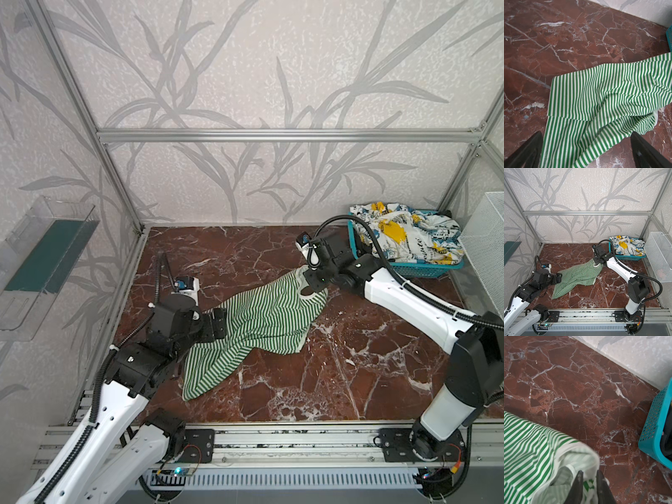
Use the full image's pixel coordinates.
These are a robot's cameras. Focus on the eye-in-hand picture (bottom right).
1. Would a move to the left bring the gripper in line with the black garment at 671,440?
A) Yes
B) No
B
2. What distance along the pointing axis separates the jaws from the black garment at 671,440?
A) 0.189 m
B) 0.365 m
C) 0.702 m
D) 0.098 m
D
